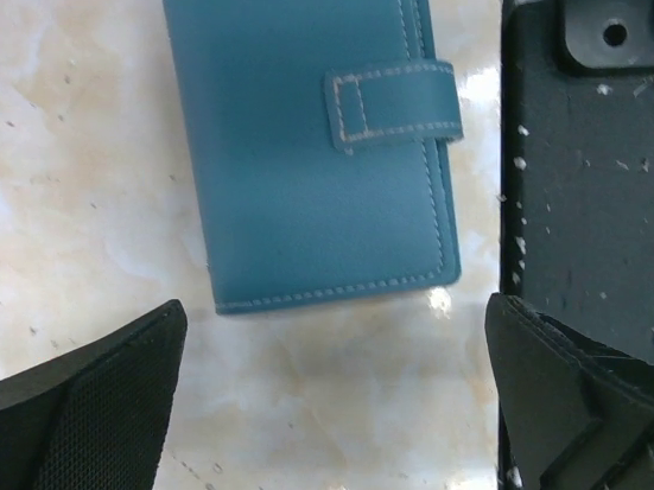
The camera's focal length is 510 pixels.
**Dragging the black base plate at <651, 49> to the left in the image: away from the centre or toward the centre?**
Toward the centre.

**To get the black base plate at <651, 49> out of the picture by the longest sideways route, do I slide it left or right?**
Left.

